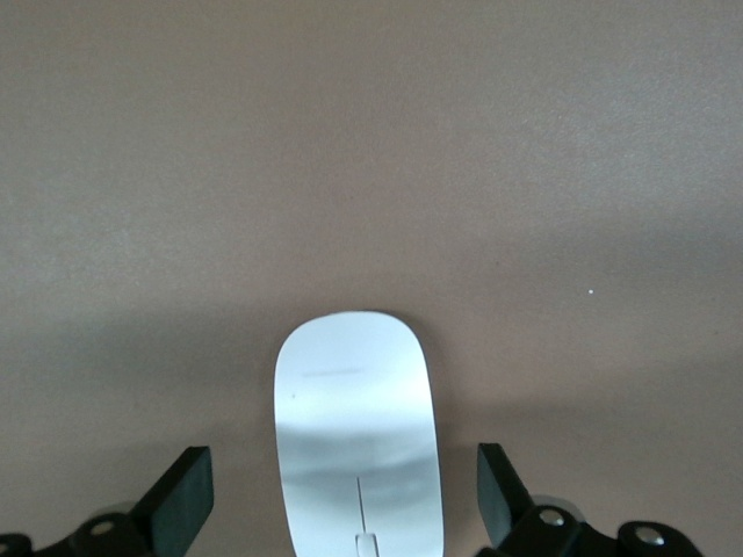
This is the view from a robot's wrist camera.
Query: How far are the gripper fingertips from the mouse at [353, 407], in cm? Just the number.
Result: 1.7
